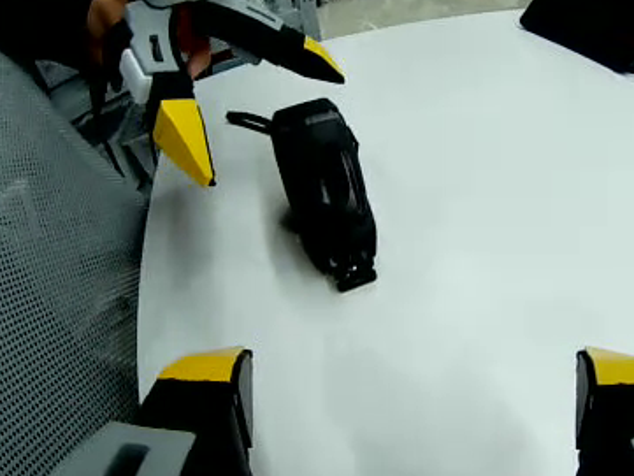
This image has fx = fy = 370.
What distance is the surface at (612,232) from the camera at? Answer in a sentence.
The surface at (612,232) has a depth from the camera of 19.0 centimetres.
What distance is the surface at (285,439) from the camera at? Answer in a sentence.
The surface at (285,439) has a depth from the camera of 16.6 centimetres.
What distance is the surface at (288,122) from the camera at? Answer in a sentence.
The surface at (288,122) has a depth from the camera of 20.0 centimetres.
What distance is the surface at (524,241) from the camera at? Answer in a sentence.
The surface at (524,241) has a depth from the camera of 20.7 centimetres.
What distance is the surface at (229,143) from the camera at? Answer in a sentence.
The surface at (229,143) has a depth from the camera of 36.3 centimetres.
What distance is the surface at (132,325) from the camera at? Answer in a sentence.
The surface at (132,325) has a depth from the camera of 25.6 centimetres.
